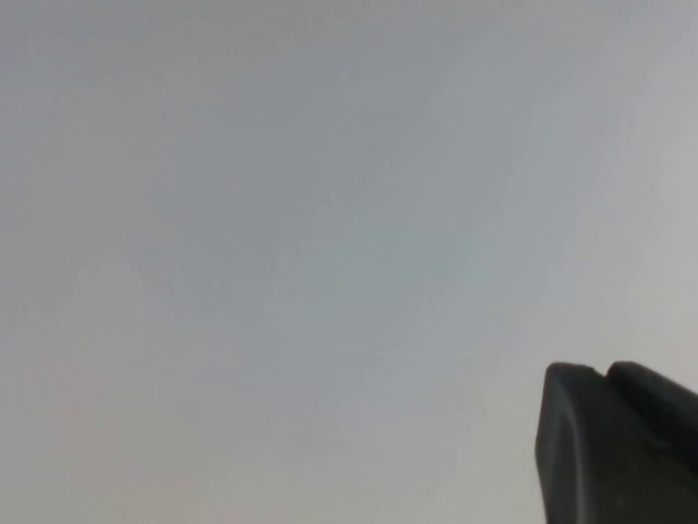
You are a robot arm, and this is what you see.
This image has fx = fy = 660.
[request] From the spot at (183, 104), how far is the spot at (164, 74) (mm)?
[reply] 15 mm
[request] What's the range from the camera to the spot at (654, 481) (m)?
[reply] 0.075 m
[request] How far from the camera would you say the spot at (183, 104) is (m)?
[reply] 0.295 m
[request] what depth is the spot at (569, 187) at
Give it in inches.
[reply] 12.4 in
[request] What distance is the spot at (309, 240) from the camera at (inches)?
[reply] 12.4 in
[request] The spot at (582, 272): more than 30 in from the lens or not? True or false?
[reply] false
